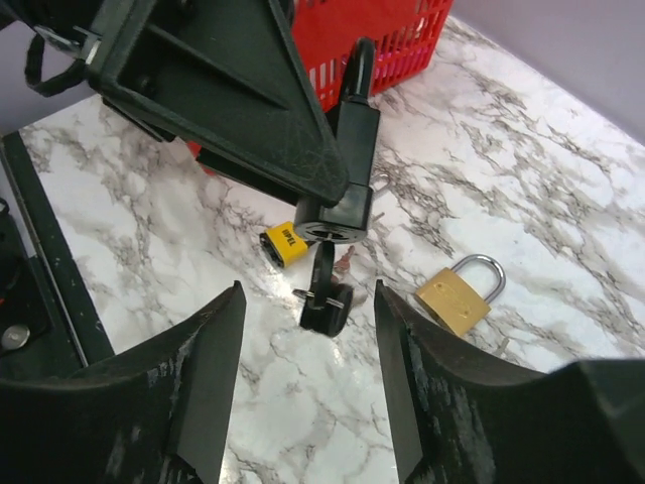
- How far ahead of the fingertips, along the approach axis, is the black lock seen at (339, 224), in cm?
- 1.6 cm
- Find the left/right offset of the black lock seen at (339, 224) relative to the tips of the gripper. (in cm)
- 1.1 cm to the right
